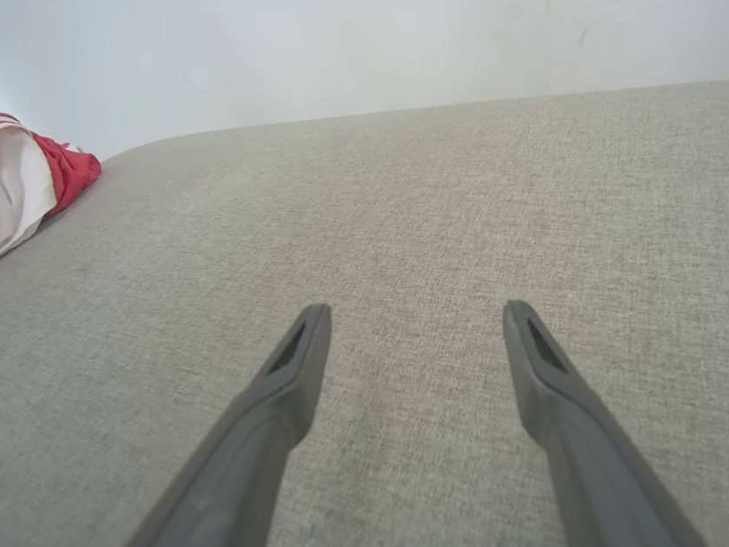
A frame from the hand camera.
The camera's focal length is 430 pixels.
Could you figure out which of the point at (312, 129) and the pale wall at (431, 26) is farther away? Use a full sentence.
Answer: Comparing the point at (312, 129) with the pale wall at (431, 26), the object at greater depth is the pale wall at (431, 26).
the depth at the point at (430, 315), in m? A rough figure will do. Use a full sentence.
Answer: The photo places the point at (430, 315) at a depth of 0.15 m.
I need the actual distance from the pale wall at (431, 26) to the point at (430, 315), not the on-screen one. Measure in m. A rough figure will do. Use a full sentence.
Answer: Between the pale wall at (431, 26) and the point at (430, 315), the distance is 0.47 m.
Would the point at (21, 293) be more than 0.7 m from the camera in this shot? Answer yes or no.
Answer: no
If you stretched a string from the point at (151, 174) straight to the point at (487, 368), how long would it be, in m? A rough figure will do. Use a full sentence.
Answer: The straight-line distance between the point at (151, 174) and the point at (487, 368) is 0.36 m.
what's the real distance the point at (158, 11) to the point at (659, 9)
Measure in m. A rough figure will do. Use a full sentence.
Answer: As the crow flies, the point at (158, 11) to the point at (659, 9) is 0.66 m.
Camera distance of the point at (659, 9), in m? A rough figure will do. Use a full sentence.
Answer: The estimated depth of the point at (659, 9) from the camera is 0.39 m.
